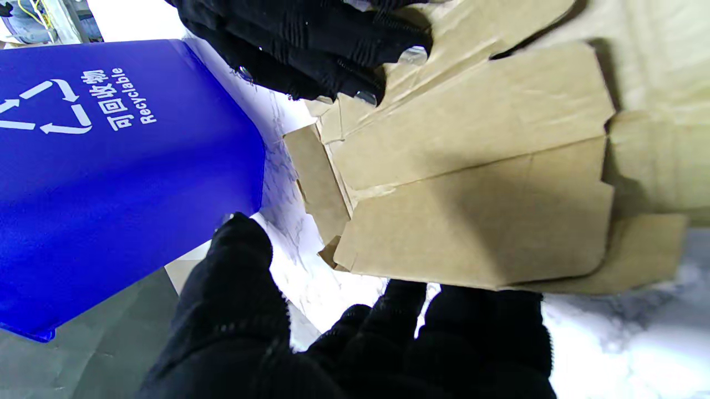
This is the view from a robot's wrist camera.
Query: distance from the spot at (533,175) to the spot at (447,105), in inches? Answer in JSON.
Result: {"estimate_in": 2.1}
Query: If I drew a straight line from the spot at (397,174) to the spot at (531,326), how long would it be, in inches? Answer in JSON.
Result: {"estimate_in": 4.2}
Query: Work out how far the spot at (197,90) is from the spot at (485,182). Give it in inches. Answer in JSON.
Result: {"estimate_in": 11.8}
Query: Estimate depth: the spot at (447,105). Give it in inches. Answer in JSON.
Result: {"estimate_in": 5.6}
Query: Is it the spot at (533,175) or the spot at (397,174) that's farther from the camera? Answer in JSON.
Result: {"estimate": "spot at (397,174)"}
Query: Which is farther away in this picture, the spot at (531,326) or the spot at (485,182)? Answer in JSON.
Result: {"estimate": "spot at (485,182)"}
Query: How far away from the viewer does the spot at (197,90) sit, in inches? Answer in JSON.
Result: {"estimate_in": 12.1}
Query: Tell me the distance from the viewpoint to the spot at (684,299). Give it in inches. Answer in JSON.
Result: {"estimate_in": 4.3}
